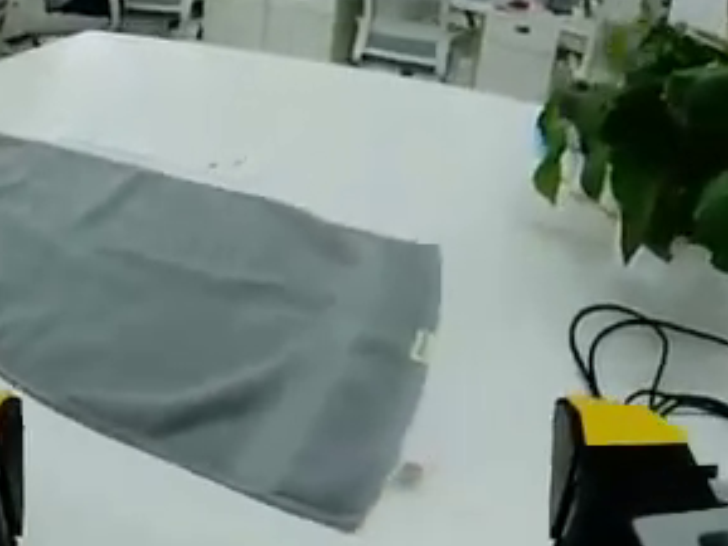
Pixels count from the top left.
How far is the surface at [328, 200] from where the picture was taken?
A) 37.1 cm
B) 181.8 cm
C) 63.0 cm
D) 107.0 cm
C
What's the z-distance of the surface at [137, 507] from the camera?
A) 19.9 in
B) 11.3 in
B
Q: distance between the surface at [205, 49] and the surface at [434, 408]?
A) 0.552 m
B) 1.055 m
B
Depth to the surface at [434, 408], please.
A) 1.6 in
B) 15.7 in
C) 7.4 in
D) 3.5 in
B
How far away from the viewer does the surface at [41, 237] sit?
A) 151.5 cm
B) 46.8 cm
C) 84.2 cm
B
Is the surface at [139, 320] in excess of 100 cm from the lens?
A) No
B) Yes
A
